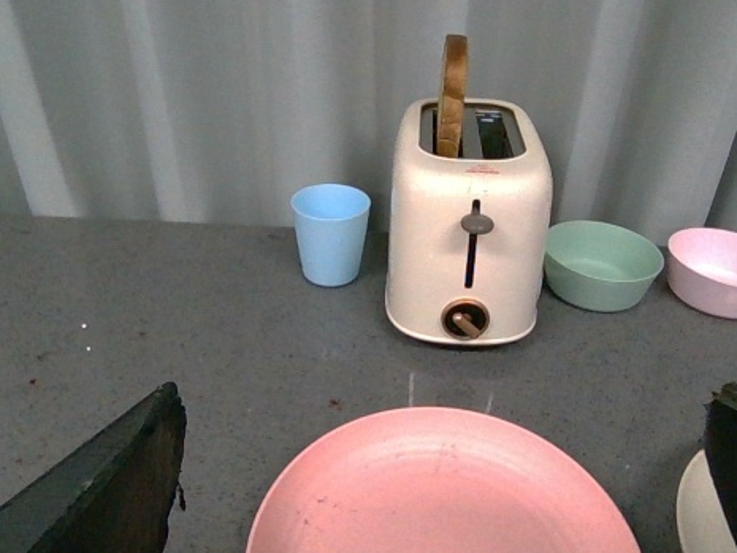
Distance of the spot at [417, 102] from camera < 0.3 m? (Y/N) N
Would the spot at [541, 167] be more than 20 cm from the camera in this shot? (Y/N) Y
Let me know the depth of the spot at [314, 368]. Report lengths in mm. 544 mm
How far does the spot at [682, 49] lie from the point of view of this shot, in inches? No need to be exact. 25 in
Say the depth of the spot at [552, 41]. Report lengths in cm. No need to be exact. 65 cm
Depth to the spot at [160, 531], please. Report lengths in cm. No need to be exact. 9 cm
